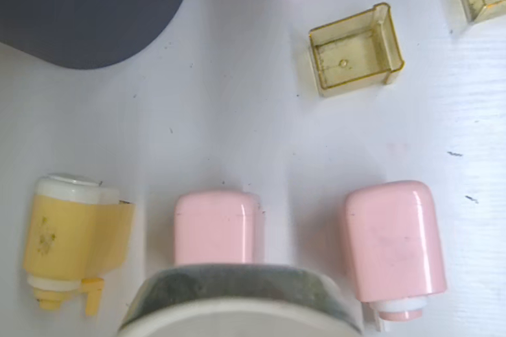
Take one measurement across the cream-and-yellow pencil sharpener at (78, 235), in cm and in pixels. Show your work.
True size ≈ 7.8 cm
Opposite edges: (68, 299), (87, 179)
Apparent size = √((87 − 68)² + (299 − 179)²) = 121 px
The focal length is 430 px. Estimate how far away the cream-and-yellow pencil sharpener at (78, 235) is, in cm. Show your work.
Depth = focal length × true size / apparent size = 430 × 7.8 / 121 = 27.7 cm
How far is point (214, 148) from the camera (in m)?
0.350
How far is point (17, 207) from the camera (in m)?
0.377
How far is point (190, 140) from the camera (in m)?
0.354
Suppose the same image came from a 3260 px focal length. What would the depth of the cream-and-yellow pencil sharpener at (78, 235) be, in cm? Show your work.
Depth = focal length × true size / apparent size = 3260 × 7.8 / 121 = 210.1 cm
